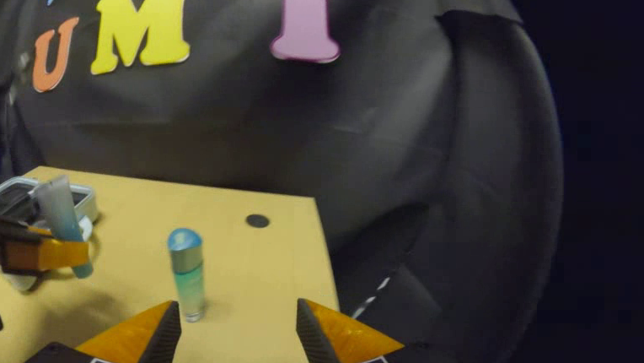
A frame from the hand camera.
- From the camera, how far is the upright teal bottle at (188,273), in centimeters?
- Approx. 22.0 cm.
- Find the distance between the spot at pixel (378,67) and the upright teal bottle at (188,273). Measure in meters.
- Approx. 0.615 m.
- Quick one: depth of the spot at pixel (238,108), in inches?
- Approx. 22.9 in.
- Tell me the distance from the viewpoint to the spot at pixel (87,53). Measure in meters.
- Approx. 0.461 m.
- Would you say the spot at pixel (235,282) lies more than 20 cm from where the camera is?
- Yes.
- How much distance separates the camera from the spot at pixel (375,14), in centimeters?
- Approx. 54.0 cm.
